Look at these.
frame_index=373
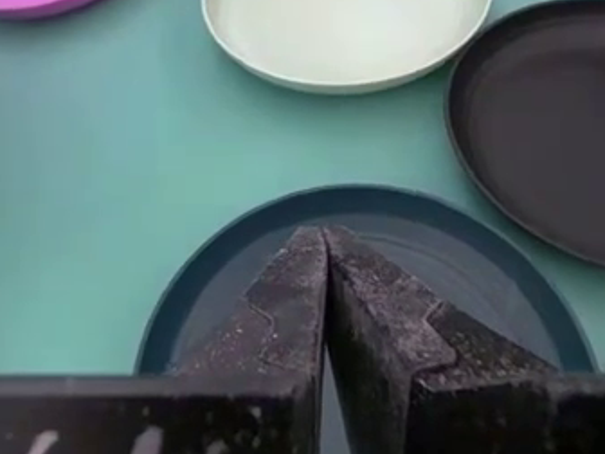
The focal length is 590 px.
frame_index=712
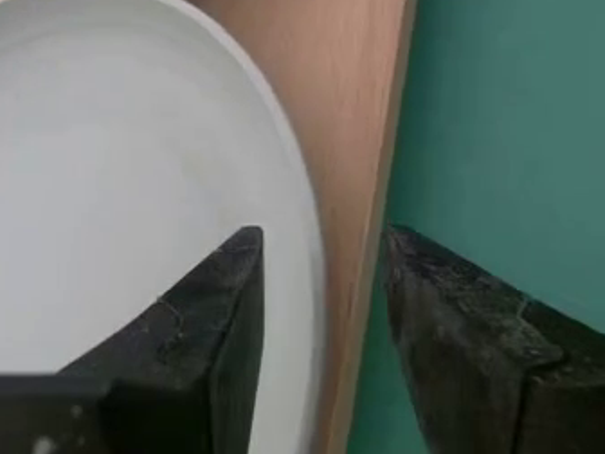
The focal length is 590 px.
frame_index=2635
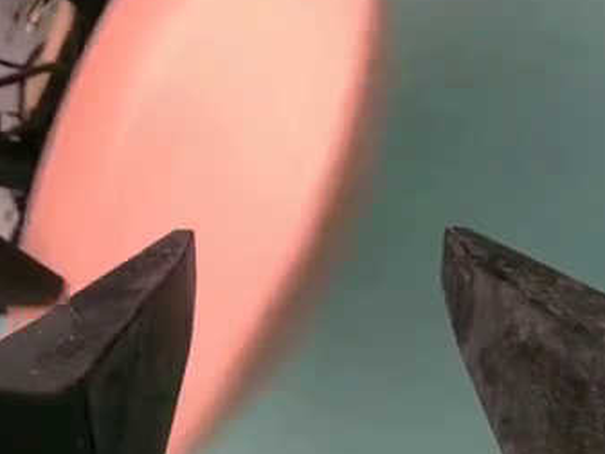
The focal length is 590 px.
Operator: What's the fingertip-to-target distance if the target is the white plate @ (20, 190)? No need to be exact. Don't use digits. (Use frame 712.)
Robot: thirteen centimetres
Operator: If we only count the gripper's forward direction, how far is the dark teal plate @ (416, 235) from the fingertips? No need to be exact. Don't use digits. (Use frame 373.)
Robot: seventeen centimetres
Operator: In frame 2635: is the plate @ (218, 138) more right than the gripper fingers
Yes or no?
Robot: no
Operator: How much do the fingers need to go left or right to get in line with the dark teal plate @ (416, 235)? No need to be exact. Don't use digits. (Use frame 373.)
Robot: right: six centimetres
